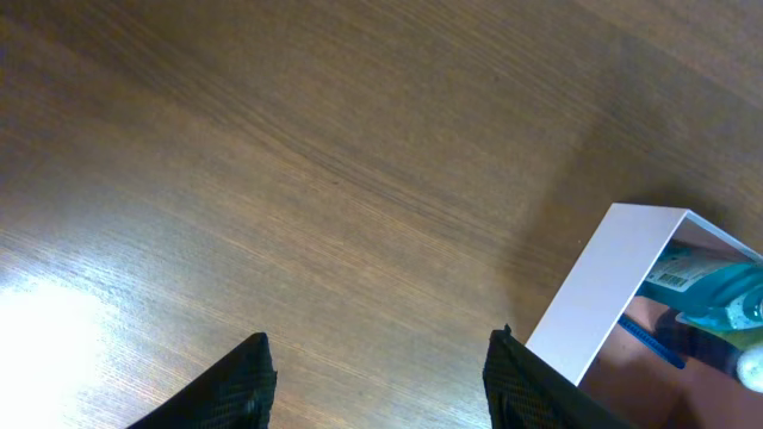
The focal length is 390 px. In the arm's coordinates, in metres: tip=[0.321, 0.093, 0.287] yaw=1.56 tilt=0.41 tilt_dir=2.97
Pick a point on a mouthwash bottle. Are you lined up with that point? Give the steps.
Mouthwash bottle: at (706, 285)
Going straight down, the gripper lands at: (361, 232)
Offset right in the image ≈ 0.273 m
Offset up in the image ≈ -0.032 m
Image right, in the arm's axes = (cos(yaw), sin(yaw)) = (cos(1.56), sin(1.56)) = (0.011, 1.000)
Image up, in the arm's axes = (-sin(yaw), cos(yaw)) = (-1.000, 0.011)
Move = offset right × image right + offset up × image up = 0.273 × (0.011, 1.000) + (-0.032) × (-1.000, 0.011) = (0.035, 0.273) m
New position = tip + move = (0.321, 0.093) + (0.035, 0.273) = (0.356, 0.366) m
Length of the move = √(0.035² + 0.273²) = 0.275 m
Lined up (within 0.02 m)? 0.275 ≥ 0.02, so no
